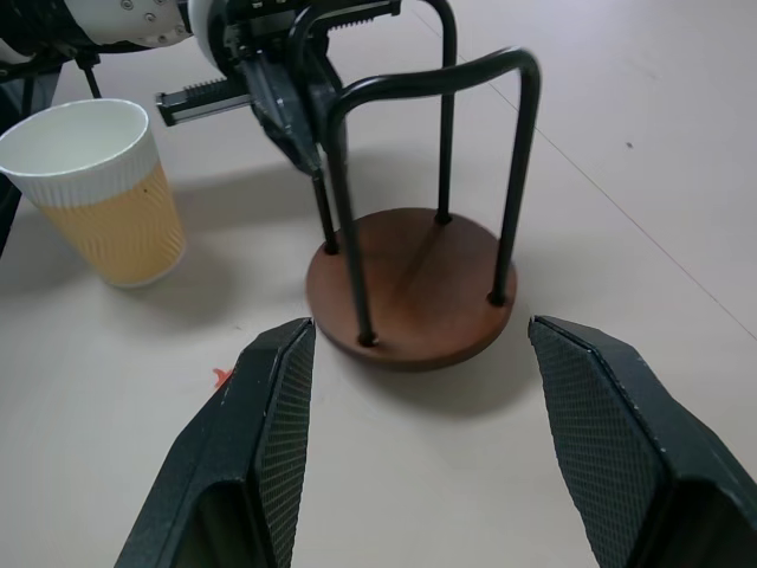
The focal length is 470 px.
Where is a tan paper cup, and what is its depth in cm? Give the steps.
Pixel: (130, 215)
Edge pixels: (62, 106), (117, 286)
Apparent size = sqrt((117 - 62)^2 + (286 - 106)^2) = 188 px
Physical size: about 10.2 cm
Distance from the camera = focal length * physical size / apparent size = 470 * 10.2 / 188 = 25.5 cm
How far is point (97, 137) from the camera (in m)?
0.257
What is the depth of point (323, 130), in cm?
14.1
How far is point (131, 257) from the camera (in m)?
0.258
